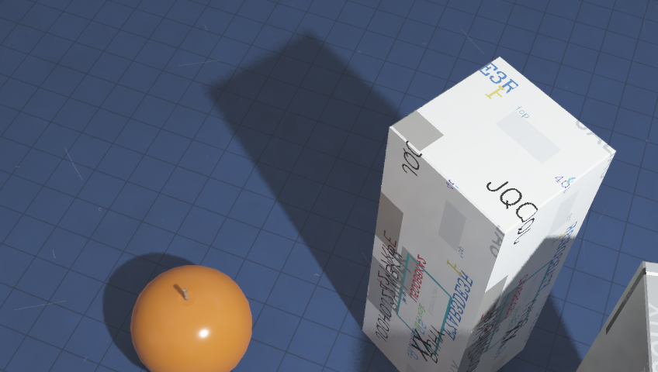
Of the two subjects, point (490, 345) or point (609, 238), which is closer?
point (490, 345)

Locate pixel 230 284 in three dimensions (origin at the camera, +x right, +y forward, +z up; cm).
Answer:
(-5.6, 52.4, -5.6)

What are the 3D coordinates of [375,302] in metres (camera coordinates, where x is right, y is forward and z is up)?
(0.027, 0.526, -0.067)

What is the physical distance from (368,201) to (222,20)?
20.2 cm

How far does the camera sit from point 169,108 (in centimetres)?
66.7

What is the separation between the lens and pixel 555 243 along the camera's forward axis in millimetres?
440

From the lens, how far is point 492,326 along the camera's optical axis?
469mm

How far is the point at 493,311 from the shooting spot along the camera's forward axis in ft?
1.476

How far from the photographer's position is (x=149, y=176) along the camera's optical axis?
63.2 cm

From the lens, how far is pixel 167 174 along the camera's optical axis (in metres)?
0.633

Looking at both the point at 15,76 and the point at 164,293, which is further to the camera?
the point at 15,76

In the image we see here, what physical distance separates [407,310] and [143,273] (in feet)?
0.609

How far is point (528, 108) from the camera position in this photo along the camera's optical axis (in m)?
0.412

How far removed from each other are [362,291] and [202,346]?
12.5cm

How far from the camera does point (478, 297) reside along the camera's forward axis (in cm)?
42.1

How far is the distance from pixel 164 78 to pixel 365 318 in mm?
251
